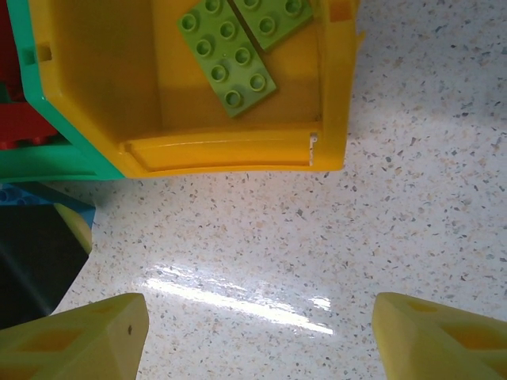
Operator: To look directly at the orange-yellow rectangular plastic bin located at 120,71, should a person sharing the camera's viewpoint turn right or left?
Robot: left
Operator: Which way should the orange-yellow rectangular plastic bin located at 120,71 slide to reach the farther side edge of the photo, left or right?
Robot: right
